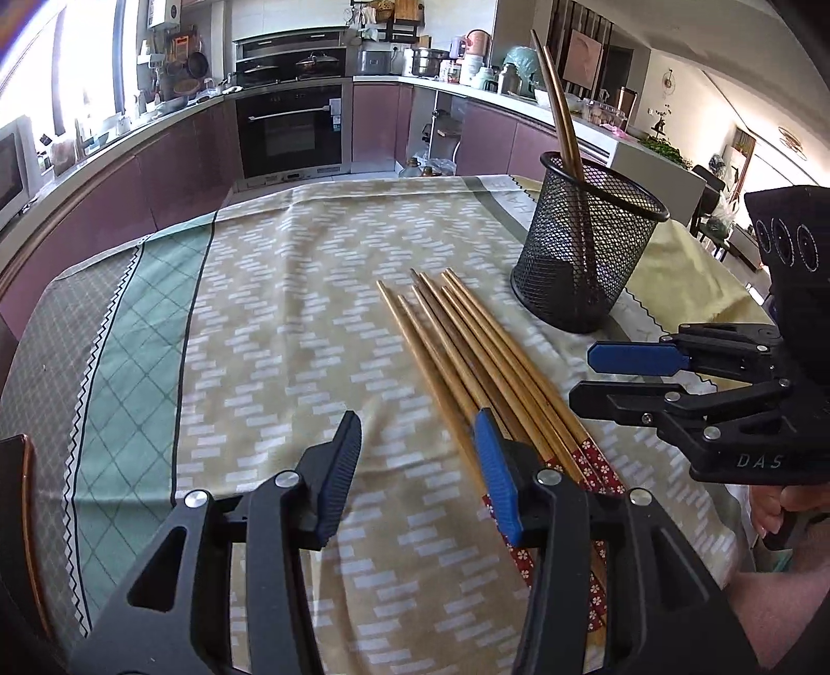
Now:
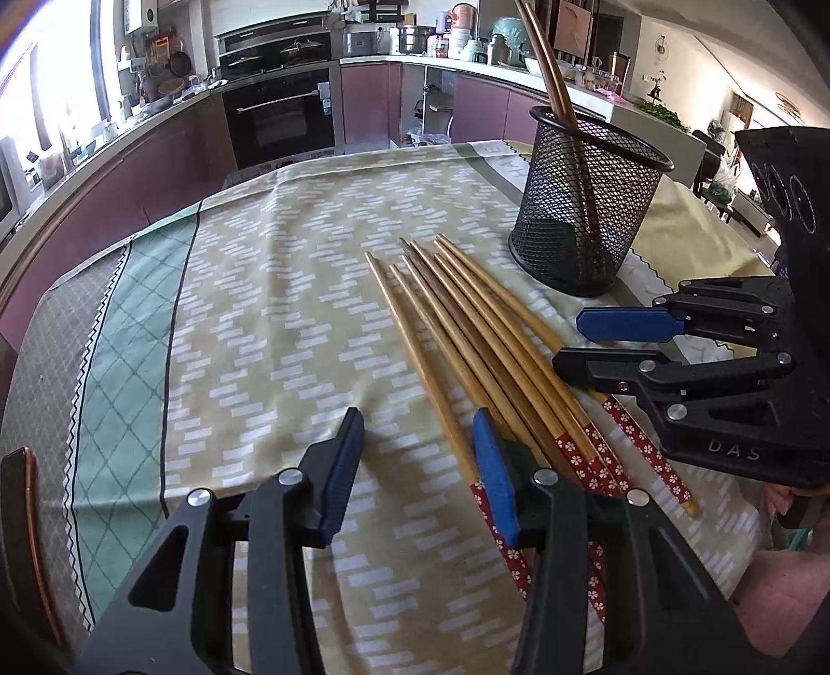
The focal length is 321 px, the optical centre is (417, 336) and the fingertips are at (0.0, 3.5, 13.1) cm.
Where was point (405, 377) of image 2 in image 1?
[413, 400]
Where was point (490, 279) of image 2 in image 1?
[492, 313]
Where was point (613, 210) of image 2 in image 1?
[610, 252]
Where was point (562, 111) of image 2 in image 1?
[570, 159]
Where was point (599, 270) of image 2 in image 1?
[593, 308]
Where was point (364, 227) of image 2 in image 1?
[376, 255]
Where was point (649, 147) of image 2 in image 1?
[649, 196]
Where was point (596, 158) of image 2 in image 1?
[597, 207]
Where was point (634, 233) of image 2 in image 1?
[628, 275]
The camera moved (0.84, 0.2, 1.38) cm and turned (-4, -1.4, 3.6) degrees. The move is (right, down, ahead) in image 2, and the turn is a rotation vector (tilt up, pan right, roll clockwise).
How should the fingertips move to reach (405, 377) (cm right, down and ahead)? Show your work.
In image 1: (413, 400)
Lens distortion: small
With the camera's turn undone = (413, 400) rotated by (4, 1.4, -3.6) degrees = (424, 377)
Disparity in x = 424 - 405 = 19 px
Pixels from centre = 424 - 417 = 7 px
Depth = (focal length × move right - pixels from centre × move ahead) / disparity = (321 × 0.84 - 7 × 1.38) / 19 = (269.64 - 9.66) / 19 = 259.98 / 19 = 13.7 cm
Right of the camera = (x - centre x) × depth / focal length = (405 - 417) × 13.7 / 321 = -0.5 cm
Down from the camera = (y - centre y) × depth / focal length = (377 - 336) × 13.7 / 321 = 1.7 cm
Offset = (right, down, depth) - fingertips = (-0.5, 1.7, 13.7) - (0.0, 3.5, 13.1) = (-0.5, -1.8, 0.6) cm
Would the fingertips close on that exact spot? maybe
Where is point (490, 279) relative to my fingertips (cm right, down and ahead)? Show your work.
In image 1: (492, 313)
Lens distortion: too large to triangulate
Depth ≈ 18.0 cm
Right of the camera ≈ 4.3 cm
Down from the camera ≈ -3.3 cm
Offset = (right, down, depth) - fingertips = (4.3, -3.3, 18.0) - (0.0, 3.5, 13.1) = (4.3, -6.8, 4.9) cm
Would the fingertips close on that exact spot? no
